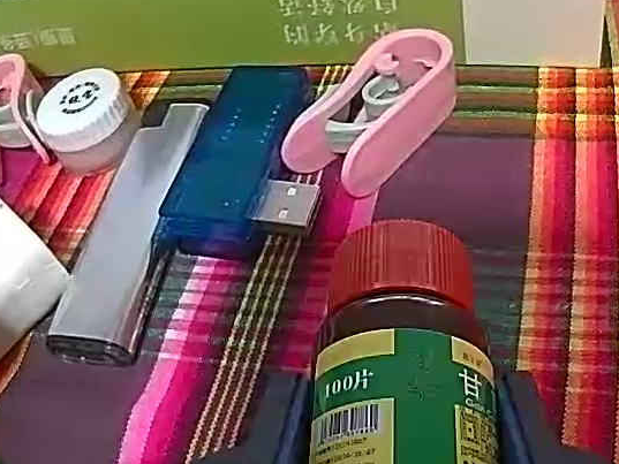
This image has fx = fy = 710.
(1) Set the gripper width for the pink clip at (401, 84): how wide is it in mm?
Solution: 24 mm
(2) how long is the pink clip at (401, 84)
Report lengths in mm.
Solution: 45 mm
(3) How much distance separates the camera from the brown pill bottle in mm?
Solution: 99 mm
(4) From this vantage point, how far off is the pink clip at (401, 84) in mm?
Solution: 174 mm
